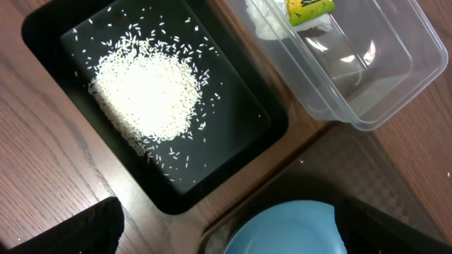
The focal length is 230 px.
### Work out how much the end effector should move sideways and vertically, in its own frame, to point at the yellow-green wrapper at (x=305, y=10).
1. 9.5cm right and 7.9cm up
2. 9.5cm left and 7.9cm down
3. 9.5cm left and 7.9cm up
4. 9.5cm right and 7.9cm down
1. 9.5cm right and 7.9cm up

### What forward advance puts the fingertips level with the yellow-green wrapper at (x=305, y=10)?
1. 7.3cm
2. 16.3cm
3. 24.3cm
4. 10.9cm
3. 24.3cm

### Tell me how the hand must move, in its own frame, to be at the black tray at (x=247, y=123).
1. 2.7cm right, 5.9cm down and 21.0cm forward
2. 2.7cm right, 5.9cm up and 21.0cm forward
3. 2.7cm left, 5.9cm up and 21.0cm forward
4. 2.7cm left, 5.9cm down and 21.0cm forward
1. 2.7cm right, 5.9cm down and 21.0cm forward

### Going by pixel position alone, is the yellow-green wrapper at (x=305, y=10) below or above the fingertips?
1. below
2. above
2. above

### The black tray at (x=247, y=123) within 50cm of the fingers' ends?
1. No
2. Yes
2. Yes

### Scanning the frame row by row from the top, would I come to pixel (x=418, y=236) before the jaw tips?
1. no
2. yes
1. no

